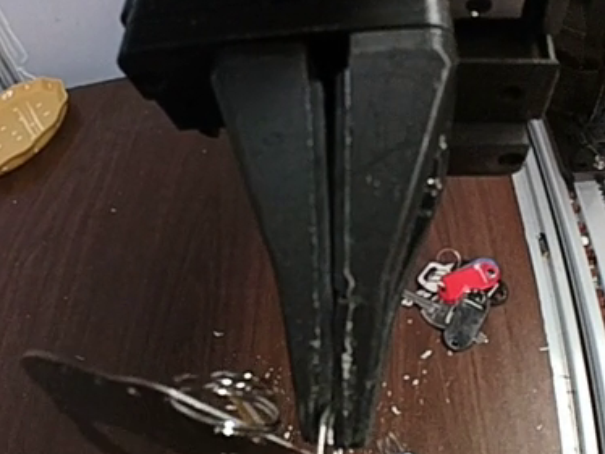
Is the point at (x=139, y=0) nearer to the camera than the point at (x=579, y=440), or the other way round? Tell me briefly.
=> The point at (x=139, y=0) sits closer.
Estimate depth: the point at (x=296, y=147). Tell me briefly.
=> About 98 millimeters from the camera.
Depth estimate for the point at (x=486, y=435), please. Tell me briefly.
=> I'd say 325 millimeters.
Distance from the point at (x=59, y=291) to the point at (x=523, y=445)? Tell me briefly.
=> Around 412 millimeters, point to point.
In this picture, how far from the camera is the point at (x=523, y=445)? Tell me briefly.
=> I'd say 314 millimeters.
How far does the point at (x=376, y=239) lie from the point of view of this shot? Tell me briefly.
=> 95 millimeters or so.
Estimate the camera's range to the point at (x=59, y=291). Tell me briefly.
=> I'd say 475 millimeters.
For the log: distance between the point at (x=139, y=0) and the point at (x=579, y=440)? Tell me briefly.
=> Estimated: 350 millimeters.
